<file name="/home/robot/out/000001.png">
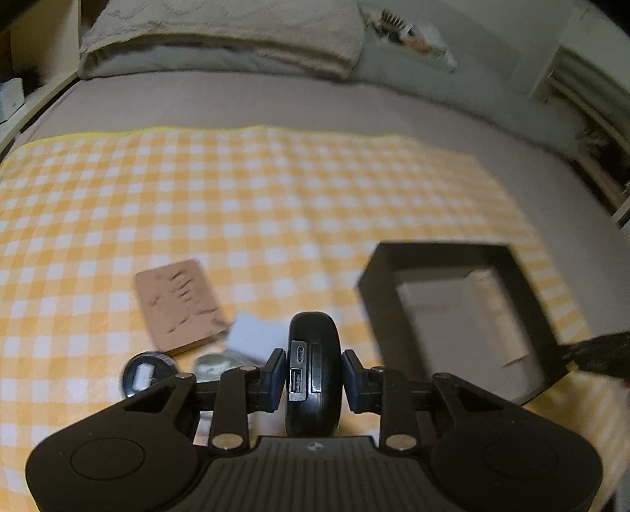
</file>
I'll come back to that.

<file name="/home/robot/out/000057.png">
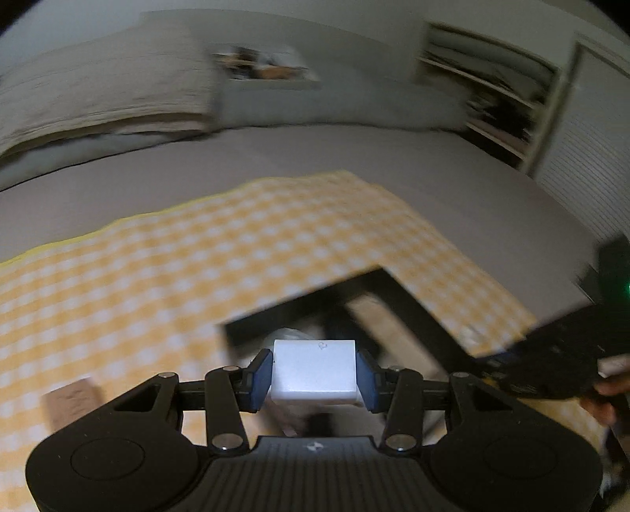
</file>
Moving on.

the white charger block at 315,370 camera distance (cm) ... 14
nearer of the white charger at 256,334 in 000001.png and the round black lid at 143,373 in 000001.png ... round black lid
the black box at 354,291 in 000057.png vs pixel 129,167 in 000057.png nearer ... black box at 354,291 in 000057.png
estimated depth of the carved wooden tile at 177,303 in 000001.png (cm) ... 22
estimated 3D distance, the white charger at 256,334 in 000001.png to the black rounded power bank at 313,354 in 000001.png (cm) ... 9
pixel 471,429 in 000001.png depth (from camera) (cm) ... 6
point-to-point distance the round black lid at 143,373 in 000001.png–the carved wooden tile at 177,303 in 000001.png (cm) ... 7
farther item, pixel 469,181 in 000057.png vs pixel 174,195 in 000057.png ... pixel 469,181 in 000057.png
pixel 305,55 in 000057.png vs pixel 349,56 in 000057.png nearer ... pixel 305,55 in 000057.png
